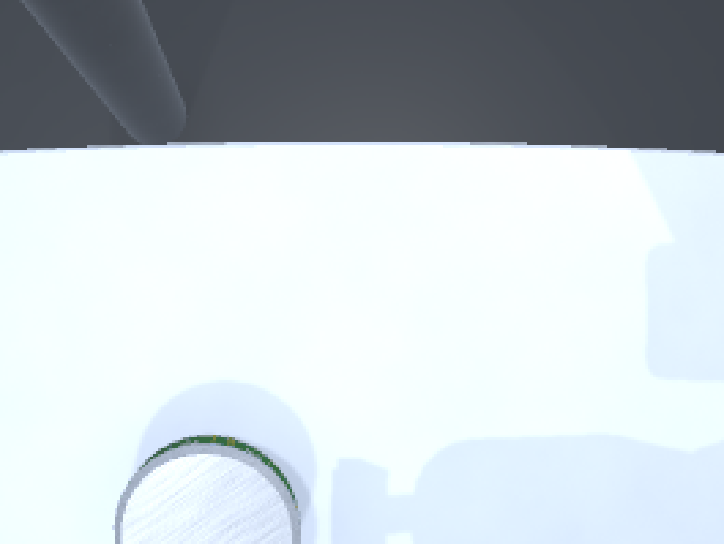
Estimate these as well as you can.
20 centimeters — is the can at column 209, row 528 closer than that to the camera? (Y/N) N
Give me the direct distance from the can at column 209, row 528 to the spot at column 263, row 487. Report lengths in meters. 0.031 meters
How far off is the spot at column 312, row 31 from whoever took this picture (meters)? 1.222 meters
